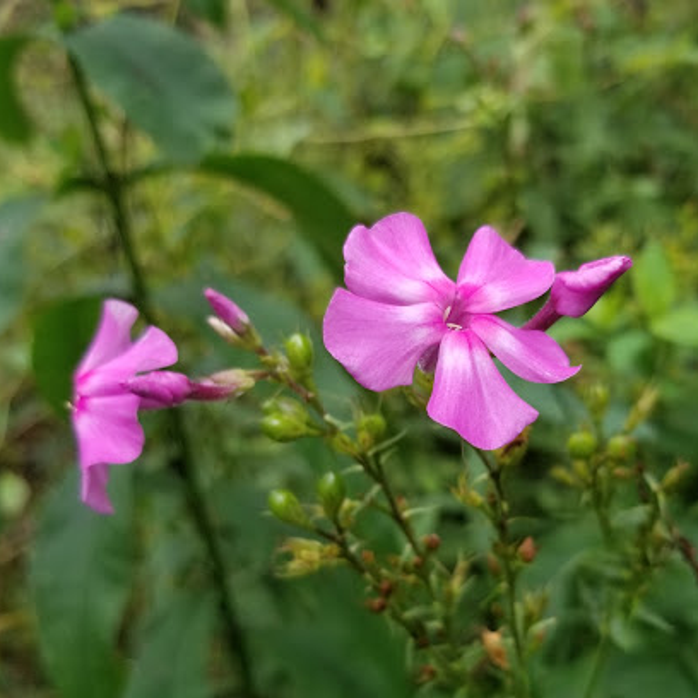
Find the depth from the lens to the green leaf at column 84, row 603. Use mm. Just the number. 200
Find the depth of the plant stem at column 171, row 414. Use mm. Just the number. 218
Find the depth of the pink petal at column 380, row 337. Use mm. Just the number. 130
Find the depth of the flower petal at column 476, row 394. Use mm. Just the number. 129
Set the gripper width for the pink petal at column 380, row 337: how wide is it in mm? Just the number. 9
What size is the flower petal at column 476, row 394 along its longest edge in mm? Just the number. 12
